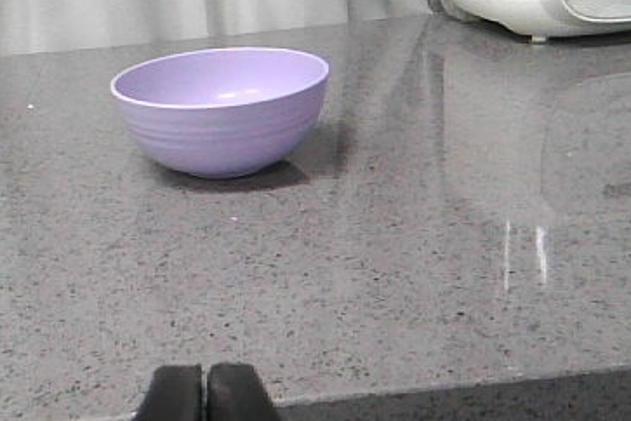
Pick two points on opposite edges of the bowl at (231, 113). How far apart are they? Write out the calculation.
Physical size ~ 11.3 cm
Edge pixels: (122, 113), (318, 113)
Size in the image = 318 - 122 = 196 px
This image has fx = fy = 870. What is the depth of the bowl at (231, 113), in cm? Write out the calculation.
Depth = focal length * physical size / size in the image = 870 * 11.3 / 196 = 50.2 cm
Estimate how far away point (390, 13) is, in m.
0.921
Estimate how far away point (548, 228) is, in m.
0.429
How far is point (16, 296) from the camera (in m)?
0.410
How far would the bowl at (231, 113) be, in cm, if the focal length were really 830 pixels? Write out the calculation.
Depth = focal length * physical size / size in the image = 830 * 11.3 / 196 = 47.9 cm
